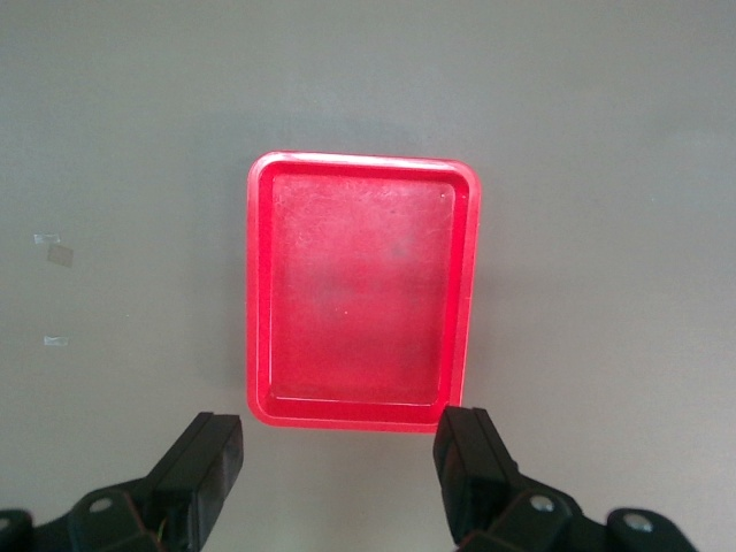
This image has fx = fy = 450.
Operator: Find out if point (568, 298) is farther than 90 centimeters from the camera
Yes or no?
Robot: No.
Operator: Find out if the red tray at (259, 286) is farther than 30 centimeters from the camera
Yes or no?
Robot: Yes.
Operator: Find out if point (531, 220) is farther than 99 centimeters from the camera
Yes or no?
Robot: No.
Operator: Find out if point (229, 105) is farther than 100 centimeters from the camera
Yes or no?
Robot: No.
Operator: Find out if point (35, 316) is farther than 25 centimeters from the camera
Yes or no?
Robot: Yes.
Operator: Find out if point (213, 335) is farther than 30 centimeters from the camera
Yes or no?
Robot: Yes.
